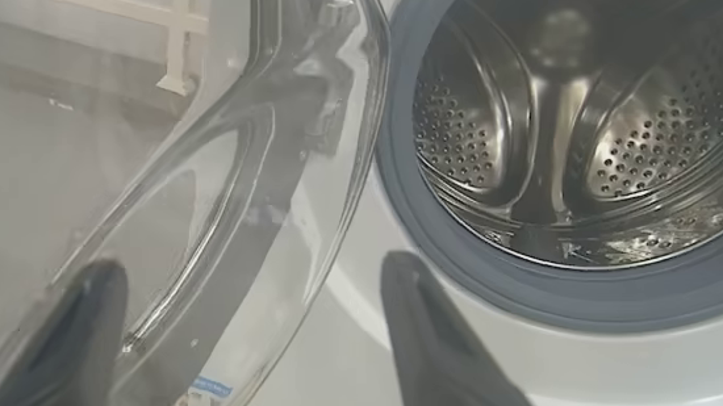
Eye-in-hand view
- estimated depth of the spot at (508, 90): 48.0 cm
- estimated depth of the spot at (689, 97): 46.7 cm
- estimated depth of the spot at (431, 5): 41.8 cm
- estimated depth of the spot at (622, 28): 44.9 cm
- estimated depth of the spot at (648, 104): 47.5 cm
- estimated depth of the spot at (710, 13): 43.0 cm
